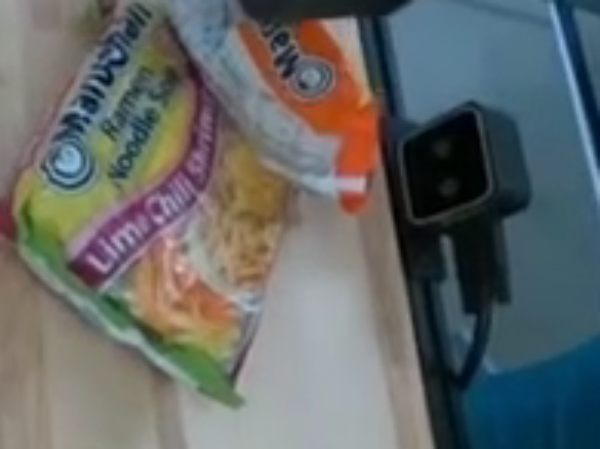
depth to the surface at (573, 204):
229.5 cm
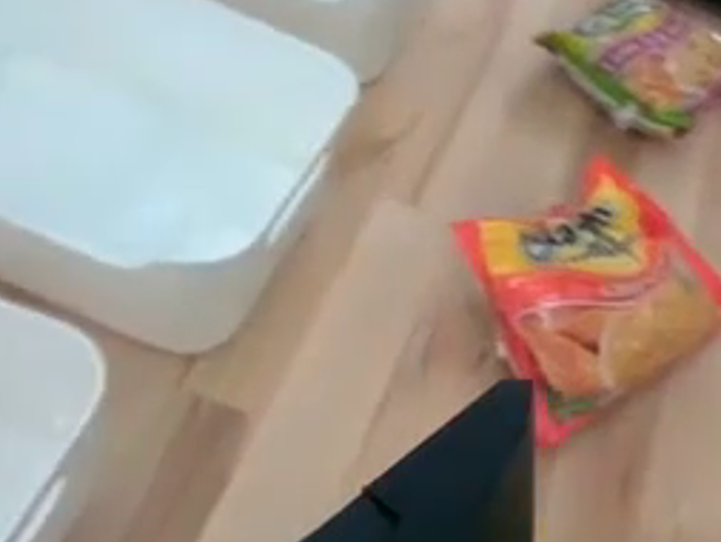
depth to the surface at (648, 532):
41.2 cm
